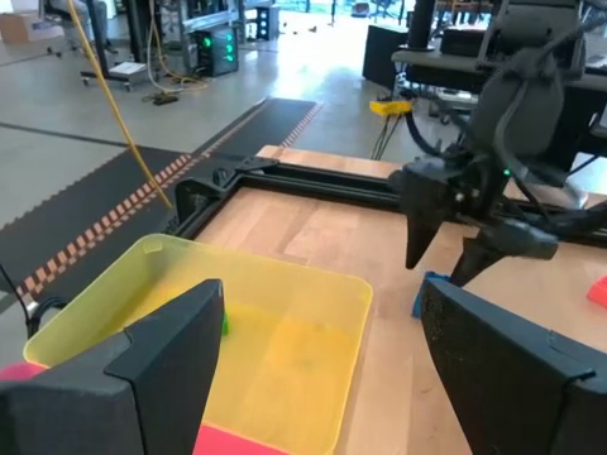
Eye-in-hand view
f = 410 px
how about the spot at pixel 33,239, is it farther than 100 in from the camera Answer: No.
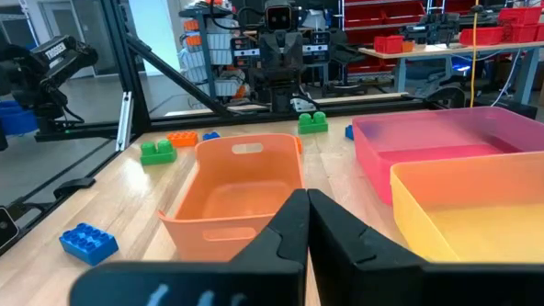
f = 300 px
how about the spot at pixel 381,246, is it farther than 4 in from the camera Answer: No.
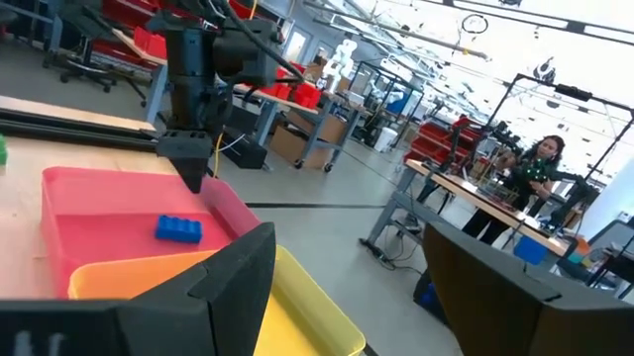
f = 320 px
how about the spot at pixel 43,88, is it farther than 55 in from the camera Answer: Yes.
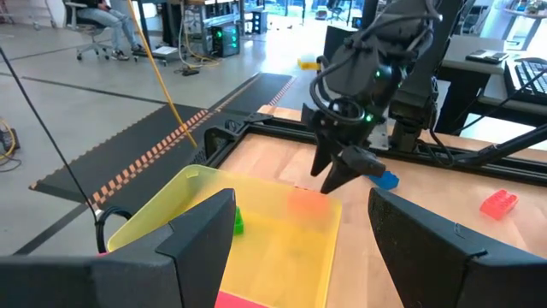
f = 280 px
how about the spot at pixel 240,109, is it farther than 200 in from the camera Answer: No.
